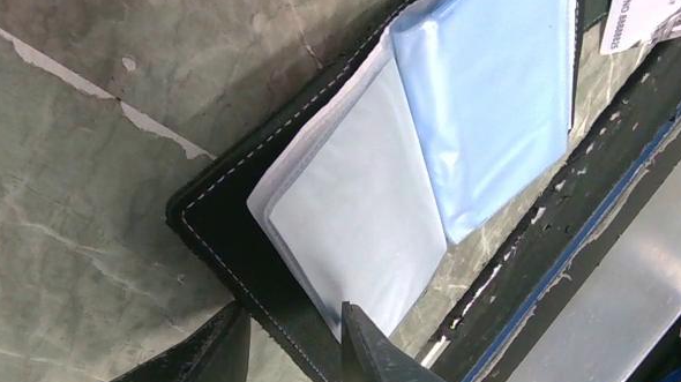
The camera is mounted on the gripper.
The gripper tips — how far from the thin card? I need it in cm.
Estimated at 18.4 cm.
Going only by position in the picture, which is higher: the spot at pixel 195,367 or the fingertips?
The fingertips are higher in the picture.
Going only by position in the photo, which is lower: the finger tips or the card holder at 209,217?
The finger tips are lower in the photo.
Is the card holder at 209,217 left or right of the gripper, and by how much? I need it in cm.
About 1.9 cm left, I think.
